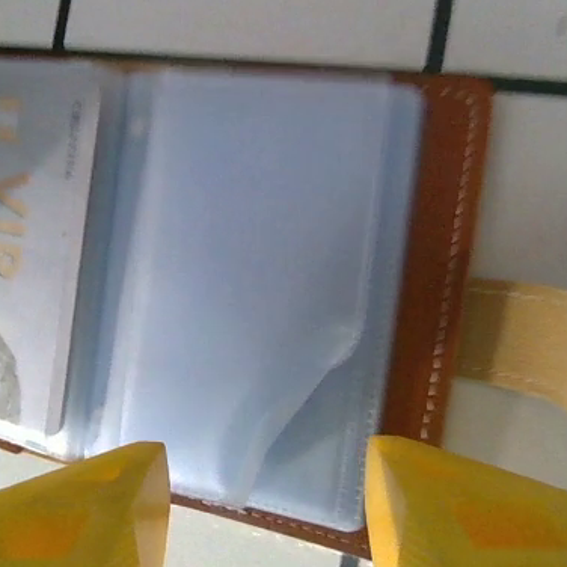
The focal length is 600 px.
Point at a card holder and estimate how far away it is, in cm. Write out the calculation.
Location: (279, 466)
Opposite edges: (241, 518), (301, 70)
Apparent size = √((301 - 241)² + (518 - 70)²) = 452 px
True size ≈ 10.5 cm
Distance = focal length × true size / apparent size = 600 × 10.5 / 452 = 13.9 cm
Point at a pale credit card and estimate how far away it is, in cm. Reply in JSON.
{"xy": [5, 127], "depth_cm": 14.9}
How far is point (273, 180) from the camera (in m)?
0.132
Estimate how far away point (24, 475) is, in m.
0.158
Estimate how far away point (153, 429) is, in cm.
13.9
